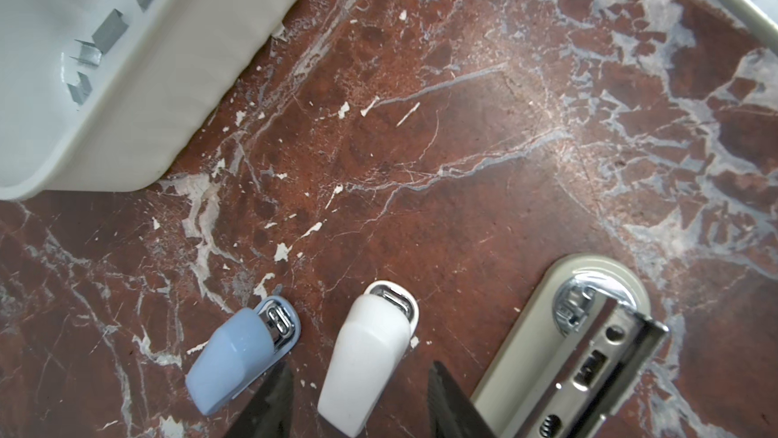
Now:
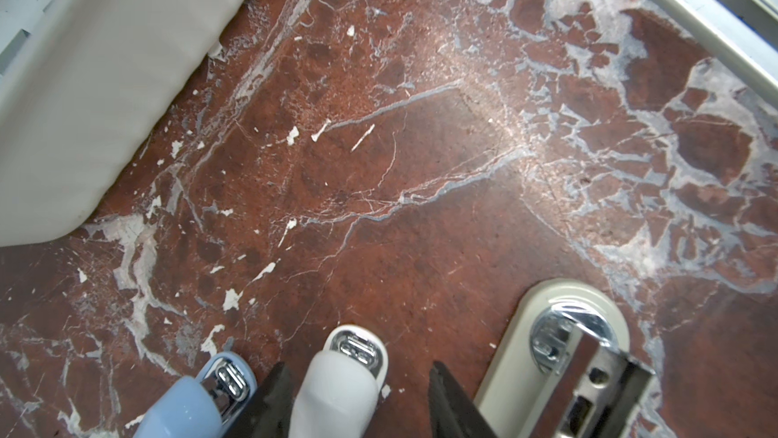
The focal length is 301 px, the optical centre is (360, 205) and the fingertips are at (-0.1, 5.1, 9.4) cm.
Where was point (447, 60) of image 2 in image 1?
[493, 45]
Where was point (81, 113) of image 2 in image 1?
[171, 82]
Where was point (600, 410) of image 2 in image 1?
[614, 364]
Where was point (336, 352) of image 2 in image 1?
[376, 295]
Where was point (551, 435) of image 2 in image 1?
[565, 380]
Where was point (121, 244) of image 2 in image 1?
[189, 199]
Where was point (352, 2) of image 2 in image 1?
out of view
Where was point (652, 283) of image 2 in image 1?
[679, 263]
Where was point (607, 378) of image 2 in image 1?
[622, 336]
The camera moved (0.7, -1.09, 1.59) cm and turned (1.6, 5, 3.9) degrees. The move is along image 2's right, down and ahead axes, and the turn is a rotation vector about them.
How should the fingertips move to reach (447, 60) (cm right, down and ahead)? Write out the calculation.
Match in image 1: (493, 45)
Lens distortion: small
With the camera's turn undone = (493, 45) rotated by (-1.6, -5, -3.9) degrees = (451, 53)
Disparity in y = 53 - 60 = -7 px, too small to triangulate
Depth ≈ 13.6 cm
Right of the camera ≈ 4.0 cm
Down from the camera ≈ -6.1 cm
Offset = (right, down, depth) - fingertips = (4.0, -6.1, 13.6) - (-0.1, 5.1, 9.4) = (4.1, -11.2, 4.2) cm
Would closing now pinch that exact spot? no
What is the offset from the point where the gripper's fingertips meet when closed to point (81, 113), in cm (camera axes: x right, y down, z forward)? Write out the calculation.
Match in image 1: (171, 82)
Lens distortion: small
With the camera's turn undone = (171, 82) rotated by (-1.6, -5, -3.9) degrees = (126, 99)
Disparity in x = 126 - 81 = 45 px
Pixels from centre = 126 - 360 = -234 px
Depth = (focal length · move right - pixels from centre · move ahead) / disparity = (301 · 0.7 - (-234) · 1.59) / 45 = (210.7 - (-372.06)) / 45 = 582.76 / 45 = 13.0 cm
Right of the camera ≈ -12.1 cm
Down from the camera ≈ -3.7 cm
Offset = (right, down, depth) - fingertips = (-12.1, -3.7, 13.0) - (-0.1, 5.1, 9.4) = (-12.0, -8.8, 3.6) cm
Would closing now pinch that exact spot? no
